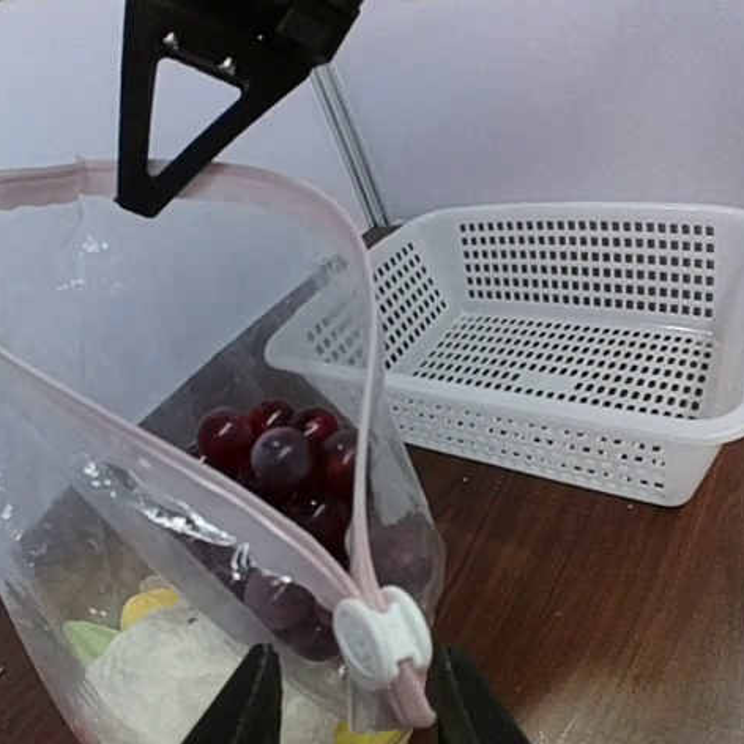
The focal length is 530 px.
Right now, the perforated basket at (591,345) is 40.0 cm from the gripper tips.
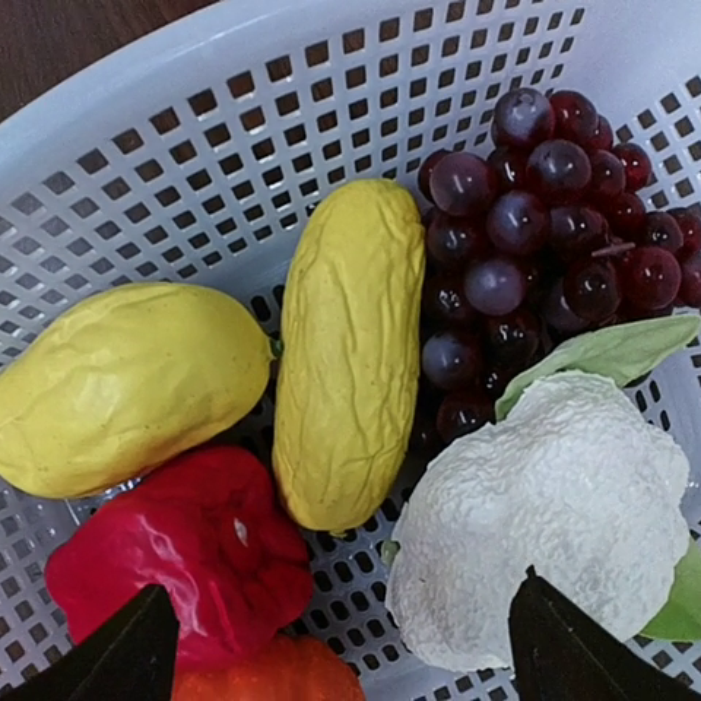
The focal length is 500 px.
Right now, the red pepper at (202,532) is 5.2 cm from the gripper tips.
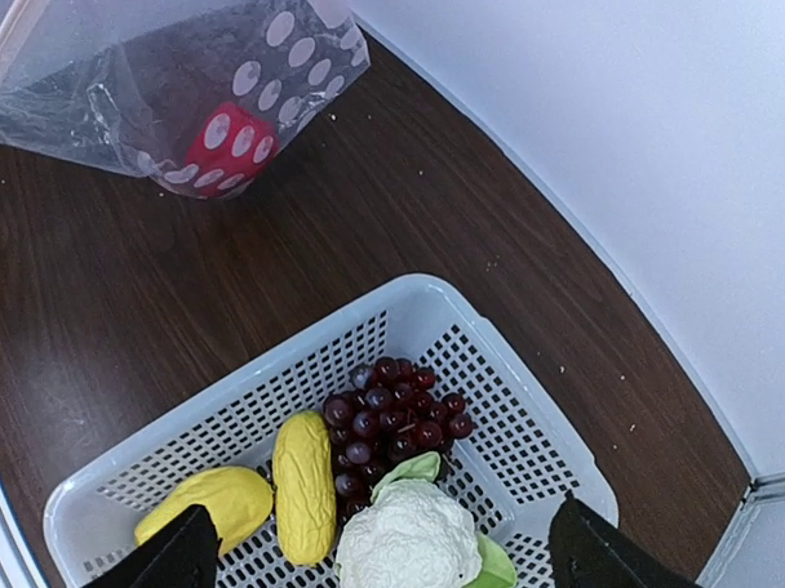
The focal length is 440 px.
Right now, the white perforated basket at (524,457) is 26.8 cm from the gripper tips.
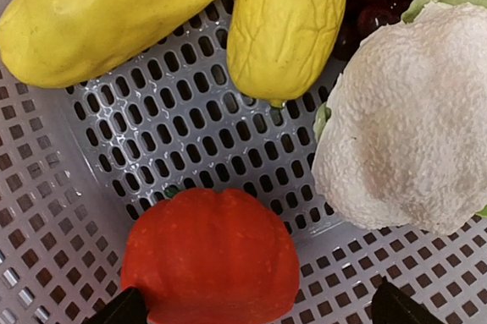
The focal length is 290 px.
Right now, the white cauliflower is 7.7 cm from the gripper tips.
